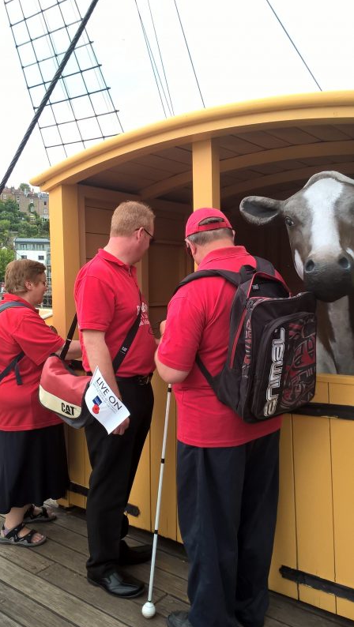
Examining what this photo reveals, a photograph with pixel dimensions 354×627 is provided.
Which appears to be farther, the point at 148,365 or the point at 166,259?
the point at 166,259

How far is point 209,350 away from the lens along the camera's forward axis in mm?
1801

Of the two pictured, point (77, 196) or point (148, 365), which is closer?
point (148, 365)

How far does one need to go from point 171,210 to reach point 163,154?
1.38 meters

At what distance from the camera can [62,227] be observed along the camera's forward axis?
132 inches

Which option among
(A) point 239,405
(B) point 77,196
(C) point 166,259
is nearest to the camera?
(A) point 239,405

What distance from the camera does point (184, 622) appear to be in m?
2.00

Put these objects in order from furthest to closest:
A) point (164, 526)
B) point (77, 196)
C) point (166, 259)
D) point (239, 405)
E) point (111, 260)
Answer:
point (166, 259) → point (77, 196) → point (164, 526) → point (111, 260) → point (239, 405)

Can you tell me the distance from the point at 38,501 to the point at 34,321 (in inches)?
43.8

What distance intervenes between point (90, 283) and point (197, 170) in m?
0.98

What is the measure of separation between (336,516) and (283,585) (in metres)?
0.48

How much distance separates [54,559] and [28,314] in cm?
138

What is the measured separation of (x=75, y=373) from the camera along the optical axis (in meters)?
2.71

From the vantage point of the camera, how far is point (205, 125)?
8.10 ft

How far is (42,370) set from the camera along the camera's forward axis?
268cm

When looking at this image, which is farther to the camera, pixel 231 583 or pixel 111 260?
pixel 111 260

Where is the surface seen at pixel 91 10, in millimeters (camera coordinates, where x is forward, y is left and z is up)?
(5325, 955, 3375)

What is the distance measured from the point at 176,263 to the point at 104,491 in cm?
282

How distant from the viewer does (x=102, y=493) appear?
7.45 ft

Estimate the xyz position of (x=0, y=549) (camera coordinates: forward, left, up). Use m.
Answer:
(2.81, 1.03, -1.38)

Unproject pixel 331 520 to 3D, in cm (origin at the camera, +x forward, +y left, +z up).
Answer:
(211, -68, -91)

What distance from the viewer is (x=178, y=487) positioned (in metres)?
1.90

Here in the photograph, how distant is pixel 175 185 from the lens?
3.66 m
